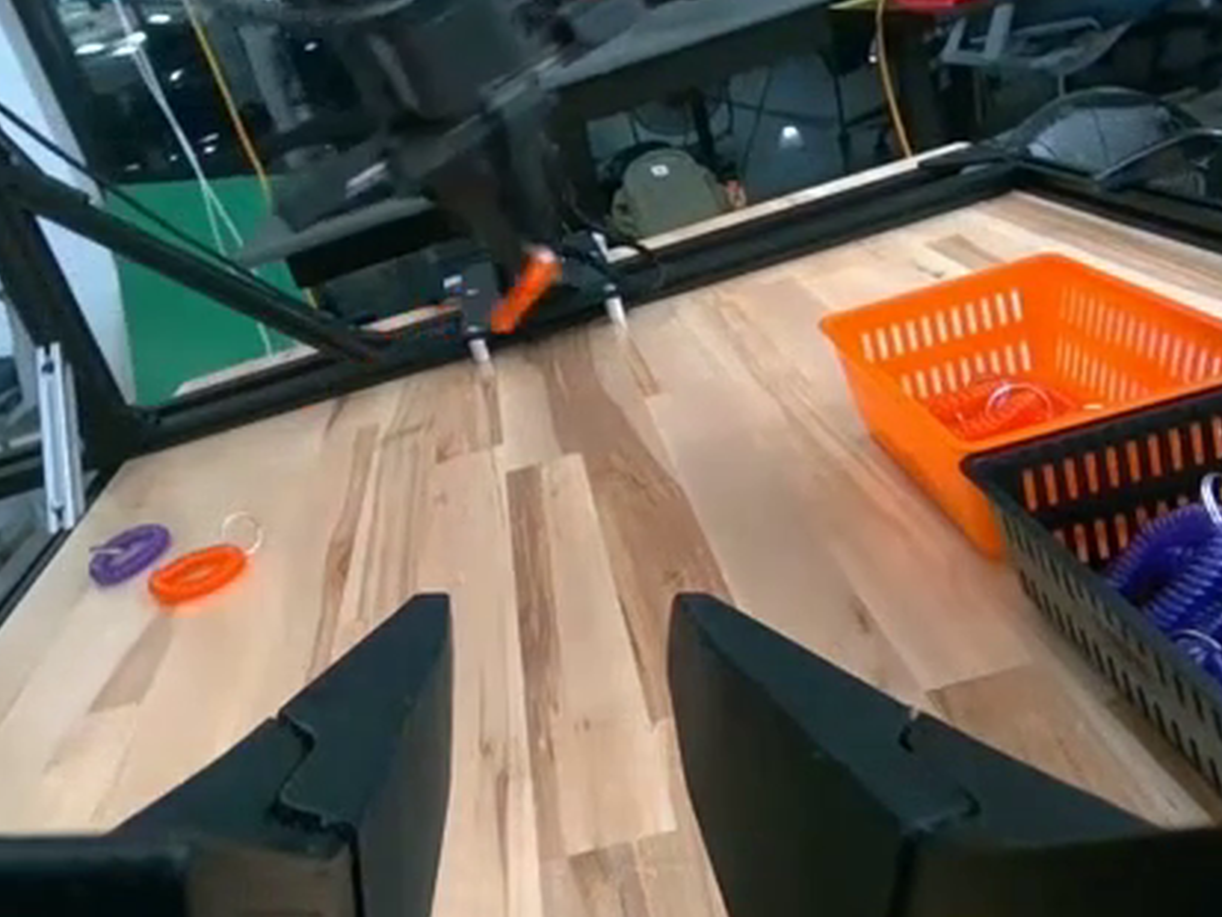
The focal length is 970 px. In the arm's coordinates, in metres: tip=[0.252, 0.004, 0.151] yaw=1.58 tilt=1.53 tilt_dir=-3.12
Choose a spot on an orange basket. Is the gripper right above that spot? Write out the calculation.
Orange basket: pixel (1037, 320)
Spot straight below the gripper: below the picture
Error right in the picture ≈ 0.218 m
Error up in the picture ≈ 0.340 m
Picture right, in the arm's axes = (cos(yaw), sin(yaw)) = (cos(1.58), sin(1.58)) = (-0.009, 1.000)
Picture up, in the arm's axes = (-sin(yaw), cos(yaw)) = (-1.000, -0.009)
Move = error right × picture right + error up × picture up = 0.218 × (-0.009, 1.000) + 0.340 × (-1.000, -0.009) = (-0.342, 0.215) m
New position = tip + move = (0.252, 0.004) + (-0.342, 0.215) = (-0.090, 0.219) m
Length of the move = √((-0.342)² + 0.215²) = 0.404 m
Lined up (within 0.02 m)? 0.404 ≥ 0.02, so no
